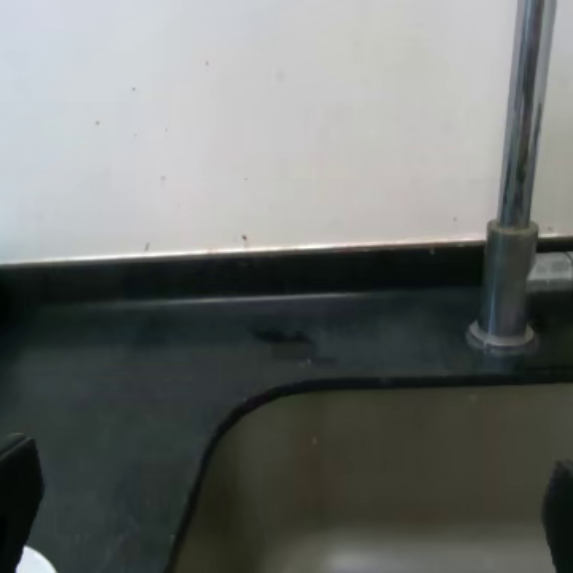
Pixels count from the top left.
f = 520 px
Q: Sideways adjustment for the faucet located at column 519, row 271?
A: 15.1 centimeters right
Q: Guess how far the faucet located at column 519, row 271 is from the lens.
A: 38.8 centimeters
